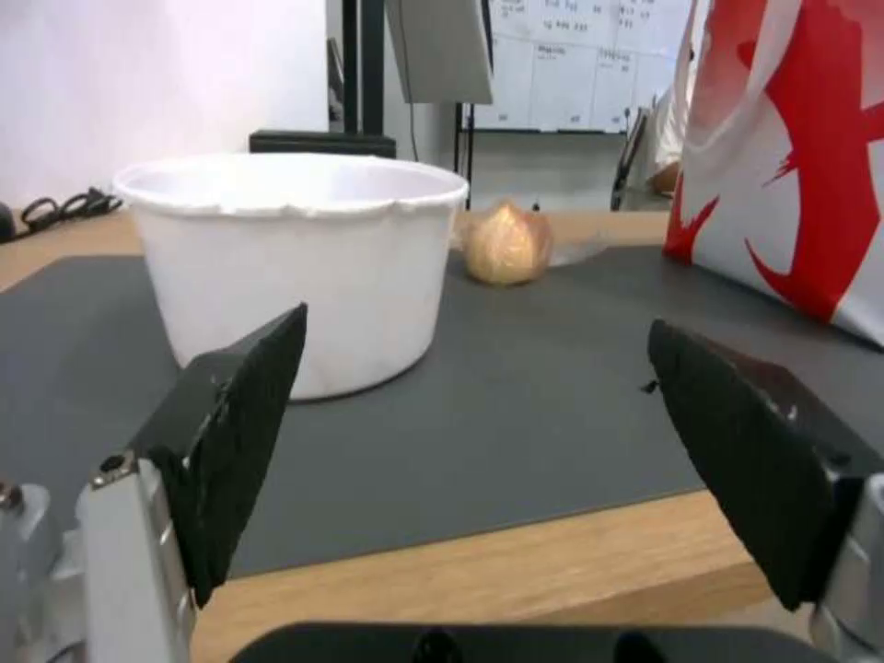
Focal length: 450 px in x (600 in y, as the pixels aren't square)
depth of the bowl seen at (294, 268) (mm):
231
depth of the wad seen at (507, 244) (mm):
446
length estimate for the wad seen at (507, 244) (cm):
9.8
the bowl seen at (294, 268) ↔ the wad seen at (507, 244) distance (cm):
26.1
